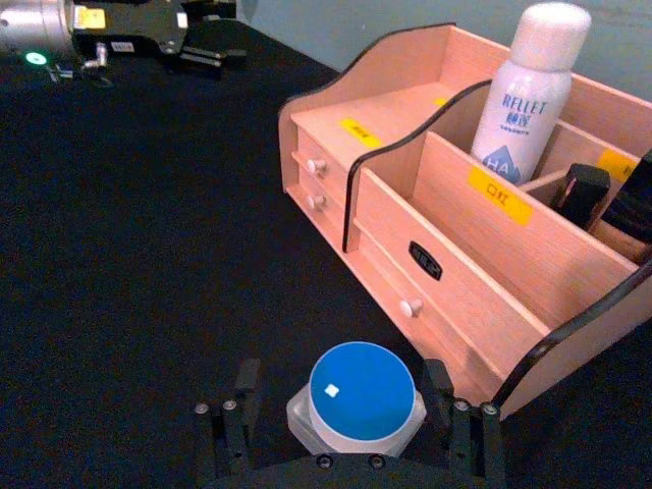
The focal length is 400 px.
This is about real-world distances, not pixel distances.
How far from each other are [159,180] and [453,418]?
14.84 inches

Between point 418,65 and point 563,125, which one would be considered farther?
point 418,65

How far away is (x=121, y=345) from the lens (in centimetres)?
27.8

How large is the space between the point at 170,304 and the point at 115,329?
4.1 cm

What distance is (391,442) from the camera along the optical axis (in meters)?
0.185

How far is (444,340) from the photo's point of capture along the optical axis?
267 mm

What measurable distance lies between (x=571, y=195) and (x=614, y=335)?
4.17 inches

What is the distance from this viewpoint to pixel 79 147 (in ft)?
1.503

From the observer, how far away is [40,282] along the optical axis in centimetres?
31.5

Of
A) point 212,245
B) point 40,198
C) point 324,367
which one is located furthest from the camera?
point 40,198

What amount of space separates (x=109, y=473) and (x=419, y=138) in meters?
0.288

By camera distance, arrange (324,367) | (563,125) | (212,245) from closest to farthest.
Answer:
1. (324,367)
2. (563,125)
3. (212,245)

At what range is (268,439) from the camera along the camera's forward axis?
237 mm

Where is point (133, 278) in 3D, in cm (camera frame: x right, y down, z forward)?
(-15.3, 2.7, 32.2)

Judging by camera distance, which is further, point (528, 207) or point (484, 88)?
point (484, 88)

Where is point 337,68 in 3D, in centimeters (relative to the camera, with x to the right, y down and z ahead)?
(2.3, -28.9, 65.6)

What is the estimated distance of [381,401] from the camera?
193 millimetres

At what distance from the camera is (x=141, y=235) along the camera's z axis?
1.171 feet

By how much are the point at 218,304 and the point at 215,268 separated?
0.123 feet

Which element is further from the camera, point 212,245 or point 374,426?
point 212,245

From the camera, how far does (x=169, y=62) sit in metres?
0.363

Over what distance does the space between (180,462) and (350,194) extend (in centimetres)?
20.2

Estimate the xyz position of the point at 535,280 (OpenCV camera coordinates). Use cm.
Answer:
(13.1, 2.2, 24.7)
